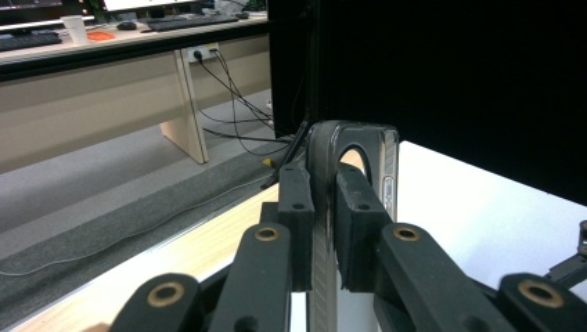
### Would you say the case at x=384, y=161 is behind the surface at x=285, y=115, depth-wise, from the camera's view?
nope

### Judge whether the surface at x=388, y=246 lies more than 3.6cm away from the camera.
yep

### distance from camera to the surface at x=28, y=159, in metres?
1.264m

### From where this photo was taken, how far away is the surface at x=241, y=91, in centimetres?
177.2cm

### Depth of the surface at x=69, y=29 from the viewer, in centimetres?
120.6cm

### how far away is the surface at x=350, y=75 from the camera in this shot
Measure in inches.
53.1in

